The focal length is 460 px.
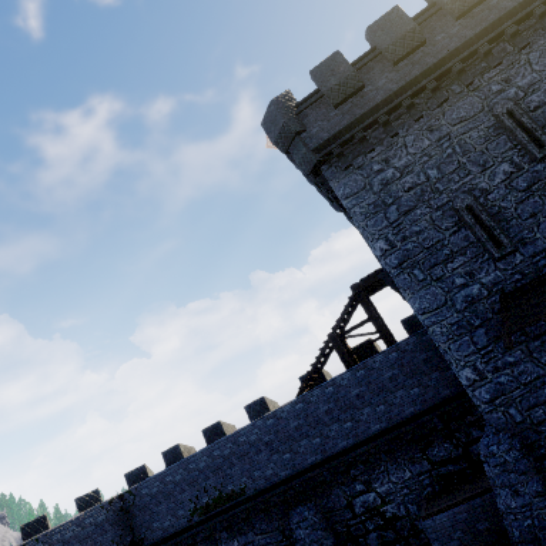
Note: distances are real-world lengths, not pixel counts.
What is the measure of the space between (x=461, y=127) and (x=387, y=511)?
14740 mm

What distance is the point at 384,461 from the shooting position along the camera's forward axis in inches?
759

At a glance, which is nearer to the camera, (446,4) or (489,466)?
(489,466)

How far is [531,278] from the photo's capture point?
15.0 meters

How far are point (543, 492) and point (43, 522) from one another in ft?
77.8

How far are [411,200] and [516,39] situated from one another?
21.3ft

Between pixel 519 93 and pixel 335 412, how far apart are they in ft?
45.0

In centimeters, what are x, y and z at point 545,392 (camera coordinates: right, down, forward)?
(796, 344, 1456)

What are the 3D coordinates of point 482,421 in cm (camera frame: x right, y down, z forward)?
(770, 540, 1826)

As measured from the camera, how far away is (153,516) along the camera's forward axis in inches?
865

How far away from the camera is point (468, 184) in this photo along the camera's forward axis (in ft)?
52.3

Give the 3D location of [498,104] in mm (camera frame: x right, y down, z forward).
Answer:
(7606, -5799, 15789)

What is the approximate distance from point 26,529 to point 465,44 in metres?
30.4

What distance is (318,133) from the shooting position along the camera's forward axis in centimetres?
1754

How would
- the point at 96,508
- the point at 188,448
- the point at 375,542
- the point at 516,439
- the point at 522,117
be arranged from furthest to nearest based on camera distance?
the point at 188,448 > the point at 96,508 > the point at 375,542 > the point at 522,117 > the point at 516,439

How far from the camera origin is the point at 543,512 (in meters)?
13.7

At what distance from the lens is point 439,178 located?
16276 mm

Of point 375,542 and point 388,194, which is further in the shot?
point 375,542

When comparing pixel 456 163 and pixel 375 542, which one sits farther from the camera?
pixel 375 542

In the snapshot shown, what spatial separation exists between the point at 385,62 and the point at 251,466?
57.4 feet

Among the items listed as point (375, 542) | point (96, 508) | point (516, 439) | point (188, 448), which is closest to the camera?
point (516, 439)

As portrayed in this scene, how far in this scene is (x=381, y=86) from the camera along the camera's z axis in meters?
16.9

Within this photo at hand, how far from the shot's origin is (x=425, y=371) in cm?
1866
